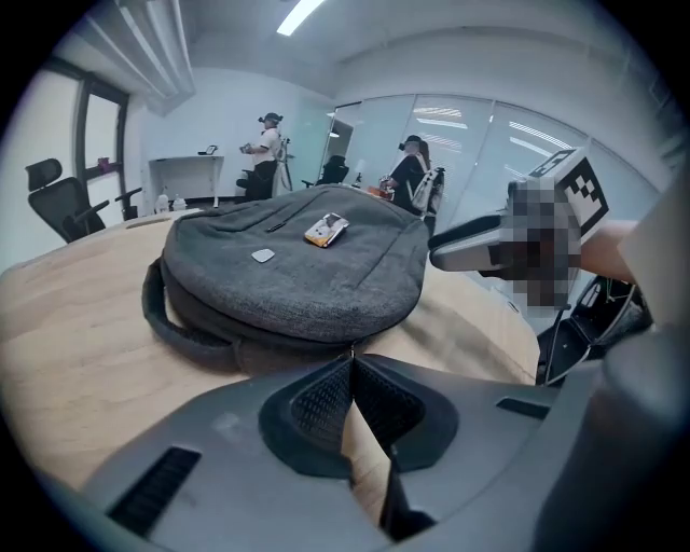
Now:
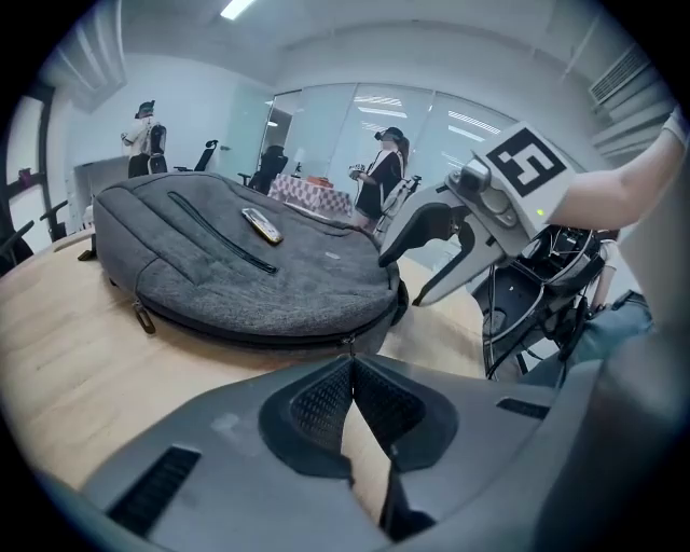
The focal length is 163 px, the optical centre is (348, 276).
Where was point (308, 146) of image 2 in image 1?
[369, 156]
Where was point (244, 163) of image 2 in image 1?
[307, 171]
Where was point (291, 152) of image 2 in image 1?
[352, 162]
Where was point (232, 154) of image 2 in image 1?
[296, 162]
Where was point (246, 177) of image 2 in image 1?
[309, 184]
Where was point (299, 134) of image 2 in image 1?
[359, 145]
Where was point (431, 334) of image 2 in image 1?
[488, 362]
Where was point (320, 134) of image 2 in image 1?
[380, 145]
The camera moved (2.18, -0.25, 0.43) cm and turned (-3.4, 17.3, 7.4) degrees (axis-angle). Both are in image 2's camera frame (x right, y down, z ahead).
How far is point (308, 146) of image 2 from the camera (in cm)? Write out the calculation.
In image 1: (369, 156)
Lens distortion: too large to triangulate
Estimated depth ≈ 207.1 cm
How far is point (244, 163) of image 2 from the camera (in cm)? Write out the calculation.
In image 1: (307, 171)
Lens distortion: too large to triangulate
Estimated depth ≈ 248.8 cm
